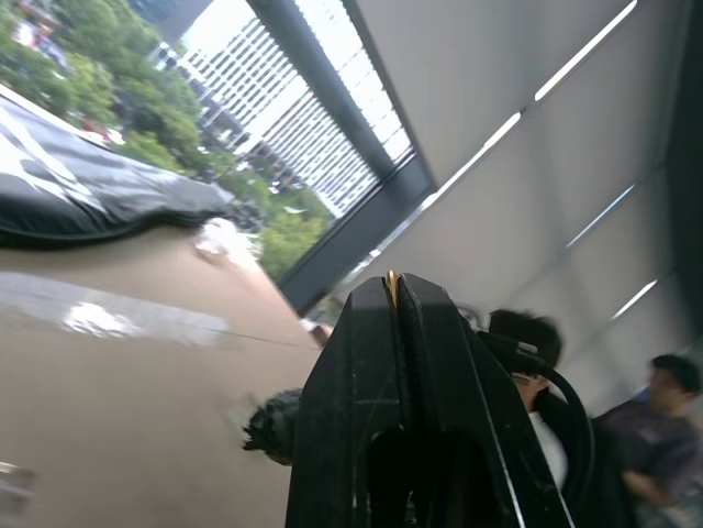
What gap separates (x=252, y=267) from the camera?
2.708ft

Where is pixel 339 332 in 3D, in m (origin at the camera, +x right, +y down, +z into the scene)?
(-0.002, 0.011, 0.074)

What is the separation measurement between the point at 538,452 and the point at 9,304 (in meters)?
0.335

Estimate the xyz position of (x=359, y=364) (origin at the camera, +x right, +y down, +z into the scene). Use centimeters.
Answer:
(0.1, 1.5, 6.6)

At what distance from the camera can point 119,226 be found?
0.472 metres

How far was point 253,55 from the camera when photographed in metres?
1.358

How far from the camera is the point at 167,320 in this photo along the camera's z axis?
0.425 meters

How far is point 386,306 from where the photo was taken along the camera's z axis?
82 mm

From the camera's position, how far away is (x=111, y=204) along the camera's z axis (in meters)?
0.478

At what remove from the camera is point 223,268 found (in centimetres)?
69.3

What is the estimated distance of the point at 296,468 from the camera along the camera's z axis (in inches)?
2.39

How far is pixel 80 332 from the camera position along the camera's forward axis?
0.314 m

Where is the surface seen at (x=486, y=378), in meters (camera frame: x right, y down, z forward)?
(0.020, 0.017, 0.066)
